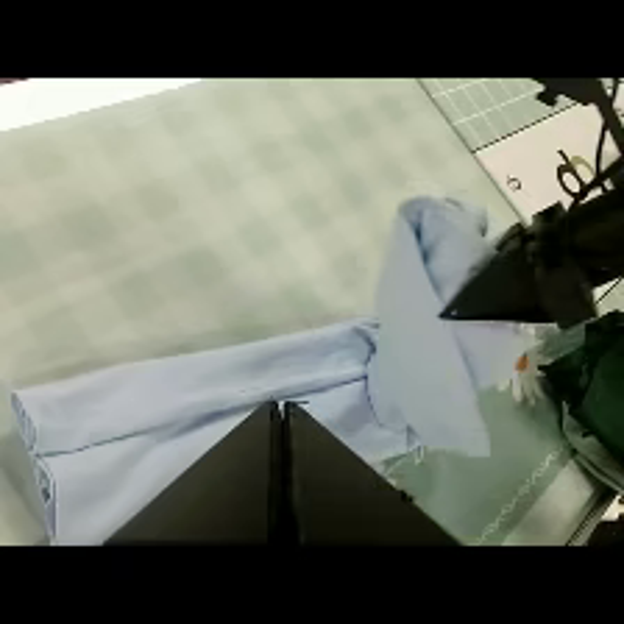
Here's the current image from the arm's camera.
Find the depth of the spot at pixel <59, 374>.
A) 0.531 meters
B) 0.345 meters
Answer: A
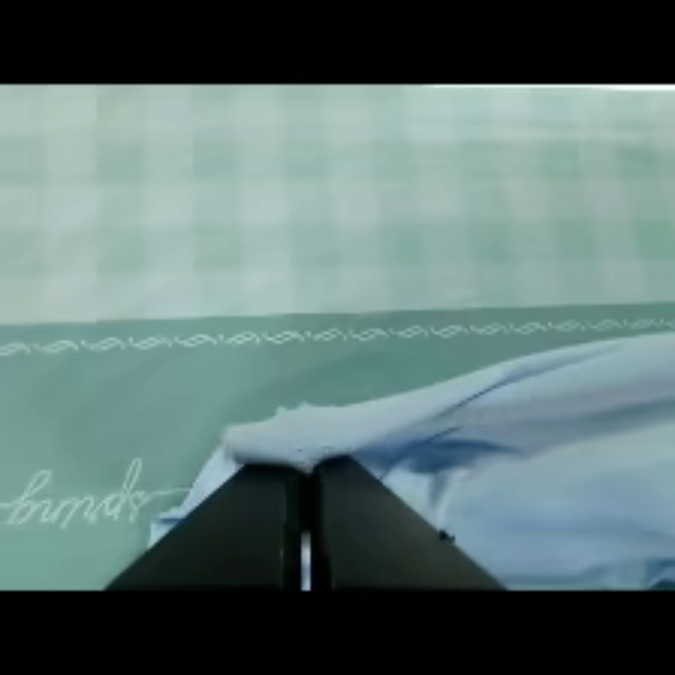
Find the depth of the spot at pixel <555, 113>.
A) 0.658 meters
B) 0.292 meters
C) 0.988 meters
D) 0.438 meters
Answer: A
